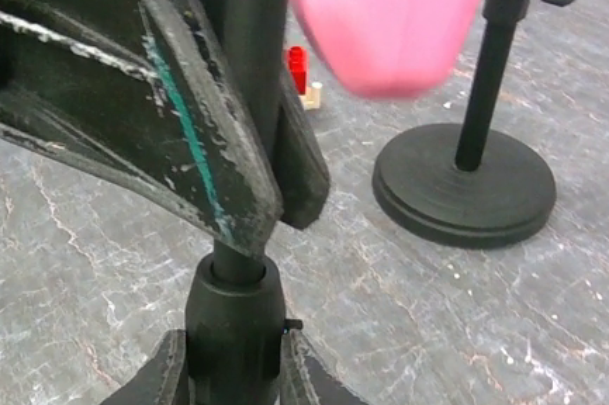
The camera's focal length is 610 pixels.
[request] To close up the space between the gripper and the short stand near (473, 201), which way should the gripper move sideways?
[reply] Right
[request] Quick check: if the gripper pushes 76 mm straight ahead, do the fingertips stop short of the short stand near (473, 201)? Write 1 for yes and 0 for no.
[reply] 1
